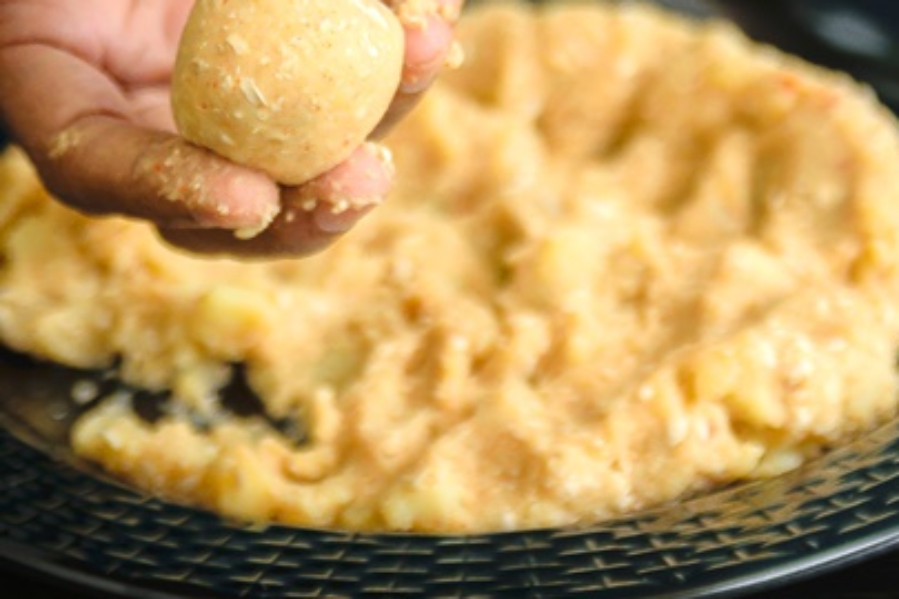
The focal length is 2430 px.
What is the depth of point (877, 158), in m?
0.510
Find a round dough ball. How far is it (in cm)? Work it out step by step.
Position in the image: (285, 67)
Endpoints: (174, 114), (396, 18)
Size in the image = sqrt((396 - 174)^2 + (114 - 18)^2) = 242 px
True size ≈ 4.0 cm
Distance from the camera = focal length * true size / size in the image = 2430 * 4.0 / 242 = 40.2 cm
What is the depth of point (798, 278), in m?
0.483
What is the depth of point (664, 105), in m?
0.541
